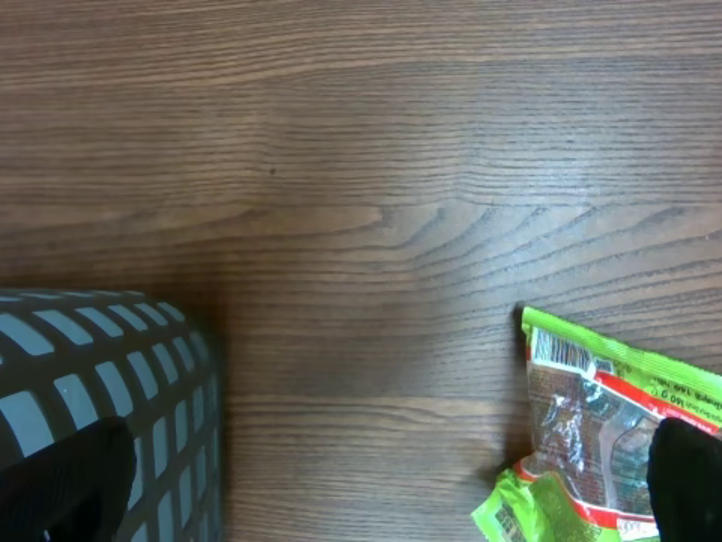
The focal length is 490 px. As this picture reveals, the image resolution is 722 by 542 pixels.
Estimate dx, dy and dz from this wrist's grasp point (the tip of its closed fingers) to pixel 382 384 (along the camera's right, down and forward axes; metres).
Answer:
(0.011, 0.041, 0.226)

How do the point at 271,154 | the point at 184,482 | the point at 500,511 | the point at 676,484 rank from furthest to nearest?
the point at 271,154 > the point at 500,511 > the point at 184,482 > the point at 676,484

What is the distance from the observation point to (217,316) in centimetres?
33.2

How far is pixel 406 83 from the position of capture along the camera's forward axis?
1.000 feet

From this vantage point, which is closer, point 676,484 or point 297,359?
point 676,484

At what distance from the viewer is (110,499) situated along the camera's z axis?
87 mm

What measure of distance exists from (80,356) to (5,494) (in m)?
0.124

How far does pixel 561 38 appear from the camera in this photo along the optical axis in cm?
29.1

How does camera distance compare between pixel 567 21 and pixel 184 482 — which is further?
pixel 567 21

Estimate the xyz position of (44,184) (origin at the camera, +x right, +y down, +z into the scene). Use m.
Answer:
(-0.215, -0.059, 0.340)

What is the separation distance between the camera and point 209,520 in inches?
10.86

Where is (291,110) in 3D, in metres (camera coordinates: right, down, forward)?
(-0.044, -0.102, 0.315)

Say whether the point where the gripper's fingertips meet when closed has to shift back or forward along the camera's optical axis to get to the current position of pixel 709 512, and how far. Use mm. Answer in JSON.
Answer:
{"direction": "back", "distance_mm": 21}

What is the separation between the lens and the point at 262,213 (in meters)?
0.322

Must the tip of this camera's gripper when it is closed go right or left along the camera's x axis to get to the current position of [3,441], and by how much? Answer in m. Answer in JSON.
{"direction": "left", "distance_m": 0.097}

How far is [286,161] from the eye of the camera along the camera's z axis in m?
0.318

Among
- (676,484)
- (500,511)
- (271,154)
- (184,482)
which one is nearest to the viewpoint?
(676,484)

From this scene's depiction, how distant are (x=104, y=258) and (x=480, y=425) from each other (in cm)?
27.5

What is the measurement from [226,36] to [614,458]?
0.346 meters

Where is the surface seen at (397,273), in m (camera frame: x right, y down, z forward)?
(0.024, 0.001, 0.314)

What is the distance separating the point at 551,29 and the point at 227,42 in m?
0.203

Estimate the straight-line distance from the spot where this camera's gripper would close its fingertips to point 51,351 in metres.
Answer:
0.130

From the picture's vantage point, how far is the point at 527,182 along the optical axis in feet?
0.985

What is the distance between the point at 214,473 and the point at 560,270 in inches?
9.56

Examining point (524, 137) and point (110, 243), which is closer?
point (524, 137)

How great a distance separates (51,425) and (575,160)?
0.957 feet

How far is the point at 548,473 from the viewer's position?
0.884 feet
